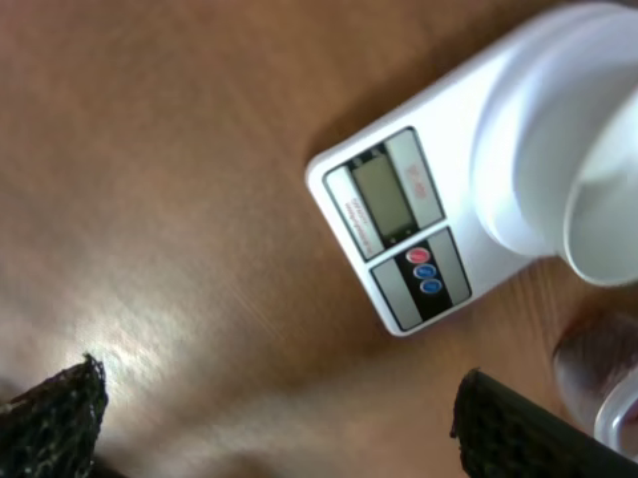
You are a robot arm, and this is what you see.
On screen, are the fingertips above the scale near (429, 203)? No.
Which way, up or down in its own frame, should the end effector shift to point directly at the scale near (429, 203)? Shift down.
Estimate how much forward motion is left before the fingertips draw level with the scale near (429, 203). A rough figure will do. 17 centimetres from the fingertips.
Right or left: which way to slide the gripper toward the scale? That's right.
